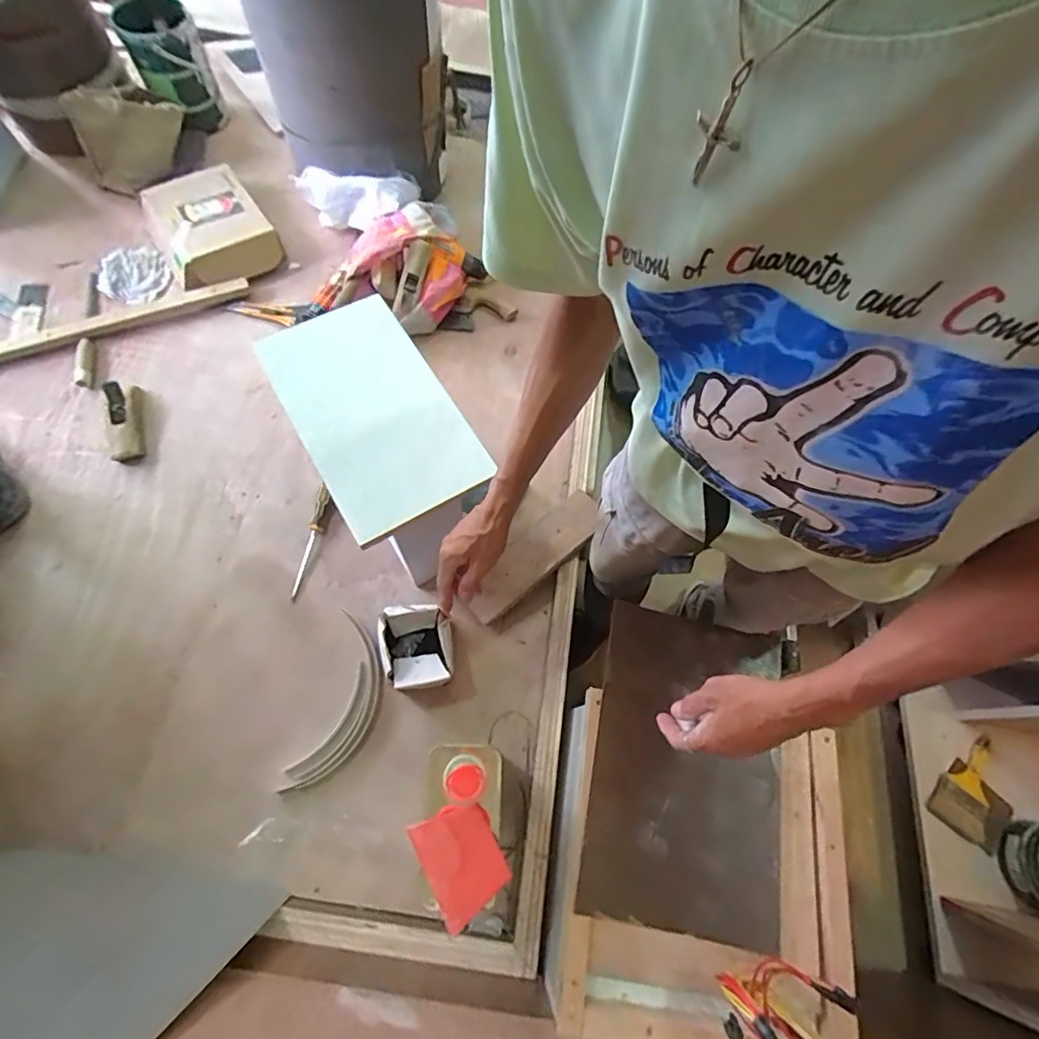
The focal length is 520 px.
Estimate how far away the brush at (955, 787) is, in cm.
113.8
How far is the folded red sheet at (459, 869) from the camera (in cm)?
58.8
